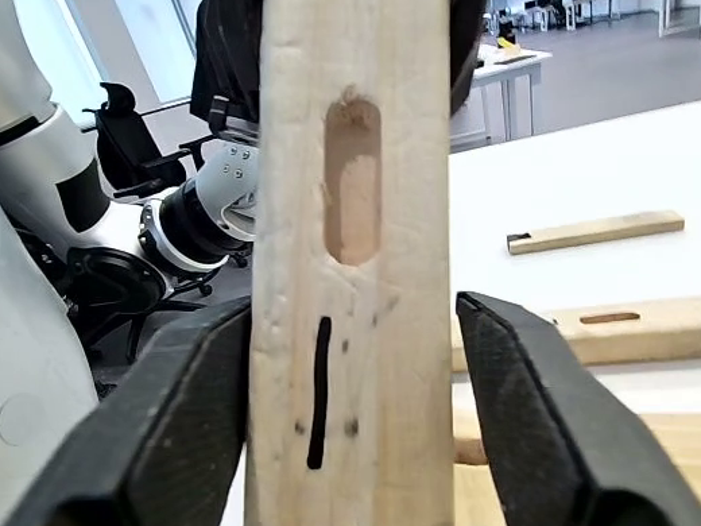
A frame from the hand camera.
Say which is nearer to the lens: point [402, 108] or point [630, 240].
point [402, 108]
distance from camera to point [446, 50], in inches?
3.5
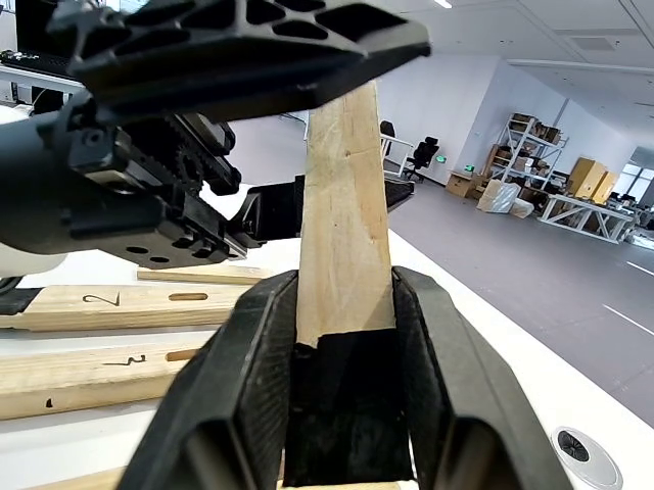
Say which is nearer to the lens: point [48, 343] or point [339, 40].
point [339, 40]
distance from camera to point [588, 438], in inches?
11.5
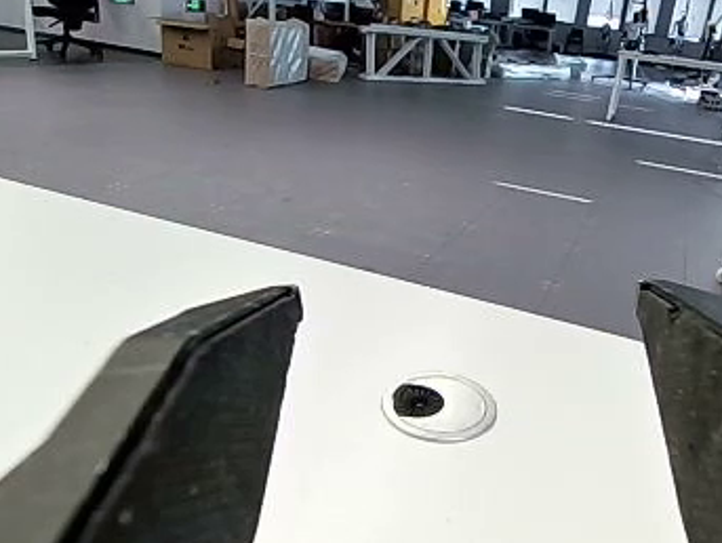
Say which is nearer to the lens: point [304, 461] or point [346, 342].
point [304, 461]
distance from camera to point [215, 238], in inches?
20.6
